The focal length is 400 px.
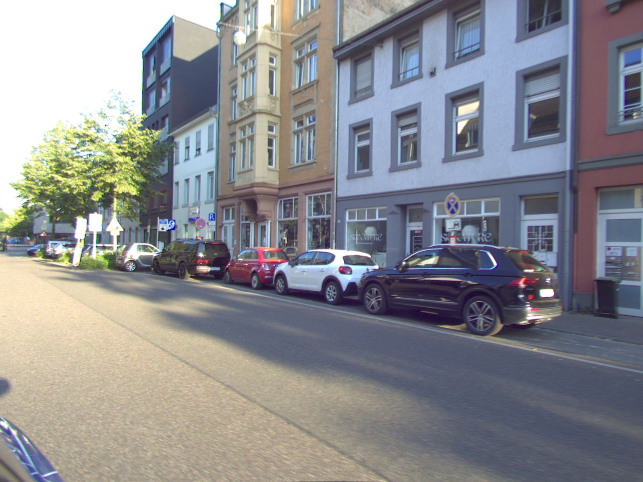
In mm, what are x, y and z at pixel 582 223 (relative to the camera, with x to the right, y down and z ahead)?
(6582, -427, 9891)

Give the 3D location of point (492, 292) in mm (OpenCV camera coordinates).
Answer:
(3011, 873, 6957)

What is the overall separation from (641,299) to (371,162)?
1155 cm

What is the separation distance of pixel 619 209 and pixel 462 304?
5.35 meters

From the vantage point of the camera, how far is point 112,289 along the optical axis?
43.8 ft

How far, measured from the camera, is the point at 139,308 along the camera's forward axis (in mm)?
9651

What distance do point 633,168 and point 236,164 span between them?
1758 centimetres

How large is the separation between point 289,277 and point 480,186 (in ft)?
21.0

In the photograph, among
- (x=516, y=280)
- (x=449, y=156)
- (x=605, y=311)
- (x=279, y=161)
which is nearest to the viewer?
(x=516, y=280)

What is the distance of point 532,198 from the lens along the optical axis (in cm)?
1092

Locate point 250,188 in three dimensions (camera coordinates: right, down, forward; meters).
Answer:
(-3.62, -2.57, 20.51)

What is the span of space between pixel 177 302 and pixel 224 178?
1586cm

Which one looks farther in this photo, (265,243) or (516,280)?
(265,243)

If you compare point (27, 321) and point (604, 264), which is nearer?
point (27, 321)

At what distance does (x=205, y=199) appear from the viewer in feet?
92.0

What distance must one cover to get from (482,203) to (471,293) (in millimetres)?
5713

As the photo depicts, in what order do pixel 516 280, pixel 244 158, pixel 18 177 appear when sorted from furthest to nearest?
pixel 18 177 > pixel 244 158 > pixel 516 280

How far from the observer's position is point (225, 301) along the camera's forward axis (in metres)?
11.4

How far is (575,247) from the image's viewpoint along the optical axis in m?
9.99

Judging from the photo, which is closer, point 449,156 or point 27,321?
point 27,321

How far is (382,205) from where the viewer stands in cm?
1516

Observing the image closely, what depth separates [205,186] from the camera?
28096 mm

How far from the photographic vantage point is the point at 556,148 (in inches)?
411
